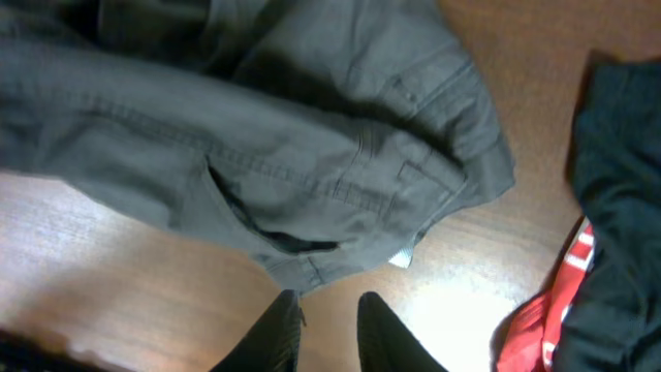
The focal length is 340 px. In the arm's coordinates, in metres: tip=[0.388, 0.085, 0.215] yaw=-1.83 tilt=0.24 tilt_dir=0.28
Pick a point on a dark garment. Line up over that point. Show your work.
Dark garment: pixel (611, 329)
Spot straight below the gripper: (354, 193)
Error right in the picture ~ 0.220 m
Error up in the picture ~ -0.128 m
Picture right, in the arm's axes = (cos(yaw), sin(yaw)) = (cos(-1.83), sin(-1.83)) = (-0.256, -0.967)
Picture up, in the arm's axes = (-sin(yaw), cos(yaw)) = (0.967, -0.256)
Move = error right * picture right + error up * picture up = 0.220 * (-0.256, -0.967) + (-0.128) * (0.967, -0.256) = (-0.180, -0.180) m
Goal = tip + move = (0.388, 0.085) + (-0.180, -0.180) = (0.208, -0.095) m
Distance to move = sqrt((-0.180)**2 + (-0.180)**2) = 0.255 m
Already lined up (within 0.02 m)? 0.255 >= 0.02, so no
